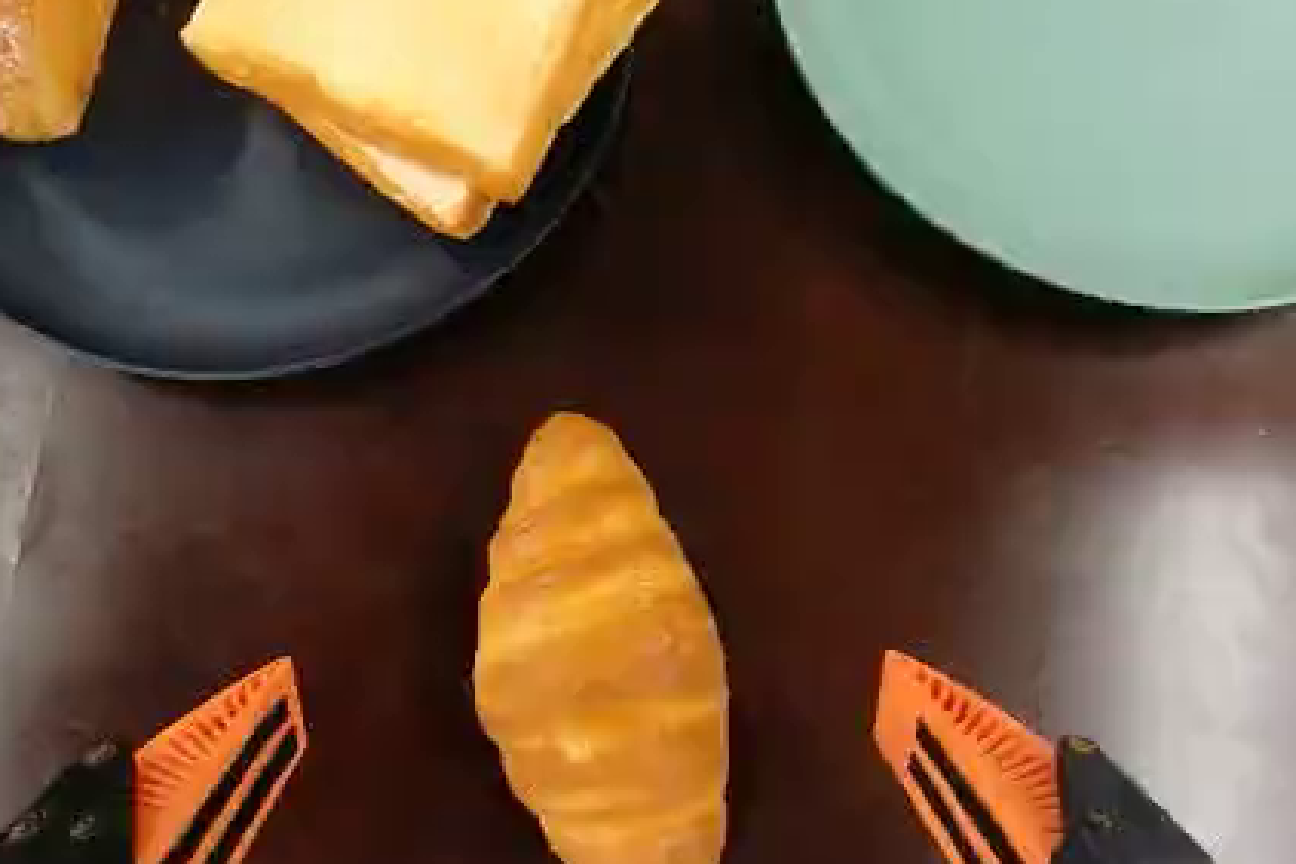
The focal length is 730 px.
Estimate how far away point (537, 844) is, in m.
0.216
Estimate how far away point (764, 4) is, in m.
0.252
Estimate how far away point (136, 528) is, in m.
0.229
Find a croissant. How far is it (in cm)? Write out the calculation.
Position in the image: (598, 672)
Edges: (475, 682), (723, 673)
Apparent span = √((723 − 475)² + (682 − 673)²) = 248 px
Actual span ≈ 6.4 cm
Distance from the camera = focal length × actual span / apparent span = 730 × 6.4 / 248 = 18.8 cm
